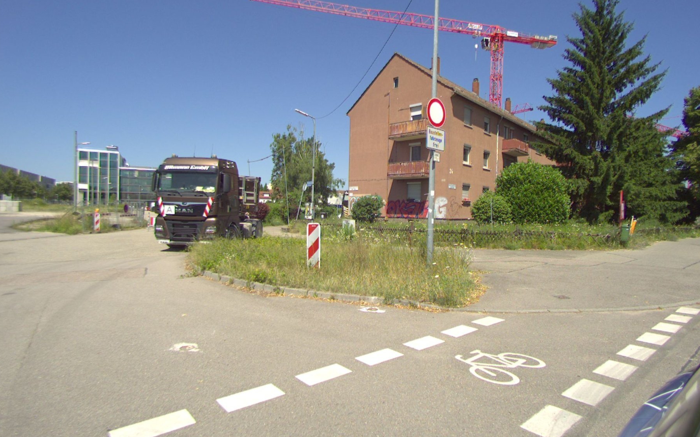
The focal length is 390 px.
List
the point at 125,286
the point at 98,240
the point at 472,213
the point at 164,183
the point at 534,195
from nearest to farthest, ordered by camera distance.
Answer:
the point at 125,286 → the point at 164,183 → the point at 98,240 → the point at 472,213 → the point at 534,195

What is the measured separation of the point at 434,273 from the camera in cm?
732

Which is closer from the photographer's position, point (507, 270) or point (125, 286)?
point (125, 286)

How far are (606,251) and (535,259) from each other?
15.2 ft

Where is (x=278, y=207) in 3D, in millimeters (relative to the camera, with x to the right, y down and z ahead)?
(-6494, -987, 35046)

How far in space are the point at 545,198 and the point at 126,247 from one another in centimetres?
2412

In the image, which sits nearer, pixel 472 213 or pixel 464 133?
pixel 472 213

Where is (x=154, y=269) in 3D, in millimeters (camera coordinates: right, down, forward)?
(-4939, 1242, 9729)

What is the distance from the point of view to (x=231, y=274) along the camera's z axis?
25.2ft

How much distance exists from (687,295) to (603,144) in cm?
2570

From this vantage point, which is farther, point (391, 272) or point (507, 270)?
point (507, 270)

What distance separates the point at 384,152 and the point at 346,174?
4251mm

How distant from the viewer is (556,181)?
2597cm

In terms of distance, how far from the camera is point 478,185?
29.7 metres

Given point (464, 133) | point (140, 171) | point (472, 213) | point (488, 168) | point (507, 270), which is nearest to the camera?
point (507, 270)

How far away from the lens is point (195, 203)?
44.1 feet

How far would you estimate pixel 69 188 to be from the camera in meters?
41.5

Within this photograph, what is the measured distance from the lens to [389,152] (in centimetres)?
2912

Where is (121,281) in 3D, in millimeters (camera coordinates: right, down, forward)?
(-4883, 1297, 8211)

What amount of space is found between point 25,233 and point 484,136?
30.9 m

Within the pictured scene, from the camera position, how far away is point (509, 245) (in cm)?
1513

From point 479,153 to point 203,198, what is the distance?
22428 mm

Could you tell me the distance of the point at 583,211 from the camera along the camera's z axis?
28.4 m
